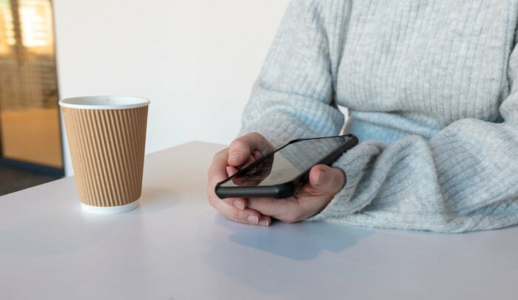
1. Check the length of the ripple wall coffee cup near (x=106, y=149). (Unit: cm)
10.9 centimeters
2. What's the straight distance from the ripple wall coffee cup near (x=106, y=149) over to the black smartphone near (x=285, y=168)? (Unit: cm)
16.7 centimeters
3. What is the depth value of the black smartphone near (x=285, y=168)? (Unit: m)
0.628 meters
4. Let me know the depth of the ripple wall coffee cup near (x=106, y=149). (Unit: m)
0.666 meters
